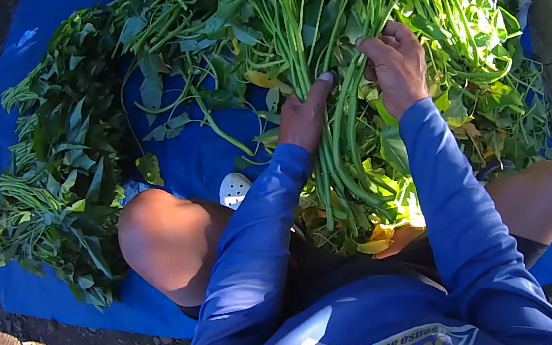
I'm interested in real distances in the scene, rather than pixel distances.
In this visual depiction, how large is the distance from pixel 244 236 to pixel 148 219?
5.04 inches

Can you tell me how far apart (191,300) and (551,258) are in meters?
1.113

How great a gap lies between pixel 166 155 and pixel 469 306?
78.6 cm

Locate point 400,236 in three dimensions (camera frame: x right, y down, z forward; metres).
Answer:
(0.281, 0.147, 0.646)

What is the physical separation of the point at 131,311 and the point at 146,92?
2.083 feet

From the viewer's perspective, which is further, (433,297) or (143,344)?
(143,344)

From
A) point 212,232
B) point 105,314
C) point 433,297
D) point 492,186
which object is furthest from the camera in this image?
point 105,314

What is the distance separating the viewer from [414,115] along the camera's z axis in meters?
0.351

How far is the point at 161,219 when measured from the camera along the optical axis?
37.7 cm

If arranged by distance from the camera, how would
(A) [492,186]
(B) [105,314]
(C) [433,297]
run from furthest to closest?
(B) [105,314], (A) [492,186], (C) [433,297]

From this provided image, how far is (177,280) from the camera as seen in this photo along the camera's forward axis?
37.7cm

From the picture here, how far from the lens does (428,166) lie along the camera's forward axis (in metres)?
0.345

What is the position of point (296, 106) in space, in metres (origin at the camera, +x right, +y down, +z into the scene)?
(0.028, -0.096, 0.438)

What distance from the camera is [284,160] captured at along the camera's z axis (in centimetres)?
41.8

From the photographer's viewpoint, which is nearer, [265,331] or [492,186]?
[265,331]

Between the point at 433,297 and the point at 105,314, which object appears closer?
the point at 433,297

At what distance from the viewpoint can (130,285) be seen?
0.753 meters

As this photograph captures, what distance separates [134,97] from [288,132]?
2.088 feet

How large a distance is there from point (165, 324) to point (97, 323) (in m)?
0.285

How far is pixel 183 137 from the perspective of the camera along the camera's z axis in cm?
82.6

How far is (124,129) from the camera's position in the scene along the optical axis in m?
0.790

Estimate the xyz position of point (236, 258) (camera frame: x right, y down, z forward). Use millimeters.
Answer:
(-52, 108, 378)

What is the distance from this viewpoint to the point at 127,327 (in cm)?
79.1
